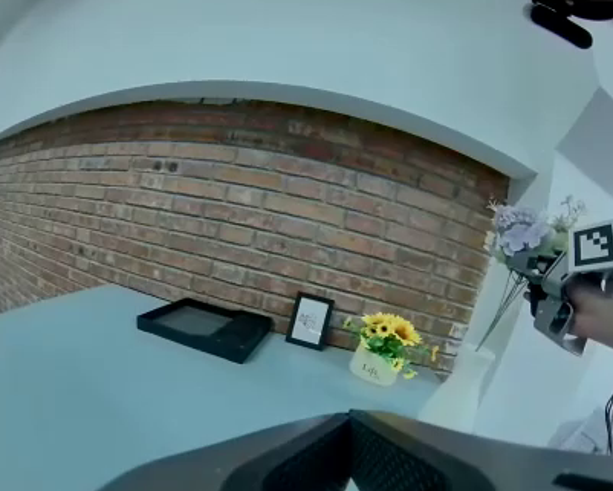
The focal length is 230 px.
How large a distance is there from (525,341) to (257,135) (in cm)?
95.8

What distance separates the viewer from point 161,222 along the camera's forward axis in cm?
76.5

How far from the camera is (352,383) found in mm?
476

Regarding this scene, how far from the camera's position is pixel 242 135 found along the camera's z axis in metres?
0.725

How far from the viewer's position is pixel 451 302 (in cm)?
61.6

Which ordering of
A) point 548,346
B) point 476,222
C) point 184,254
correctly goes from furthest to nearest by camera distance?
point 184,254
point 476,222
point 548,346

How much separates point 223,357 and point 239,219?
40.3 centimetres

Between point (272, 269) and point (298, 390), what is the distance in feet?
1.211

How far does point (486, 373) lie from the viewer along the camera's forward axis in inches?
17.12

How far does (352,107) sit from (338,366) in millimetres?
688

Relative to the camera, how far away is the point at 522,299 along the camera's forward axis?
41.3 cm

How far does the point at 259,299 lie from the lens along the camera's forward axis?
70.9cm

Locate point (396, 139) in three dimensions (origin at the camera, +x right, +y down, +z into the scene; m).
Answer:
(0.256, -0.326, 0.654)

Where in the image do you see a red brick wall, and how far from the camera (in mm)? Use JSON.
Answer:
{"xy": [213, 196], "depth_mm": 736}

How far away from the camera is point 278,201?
2.308ft

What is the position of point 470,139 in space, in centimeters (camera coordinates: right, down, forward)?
(40.5, -29.7, 50.7)

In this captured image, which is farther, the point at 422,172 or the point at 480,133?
the point at 422,172
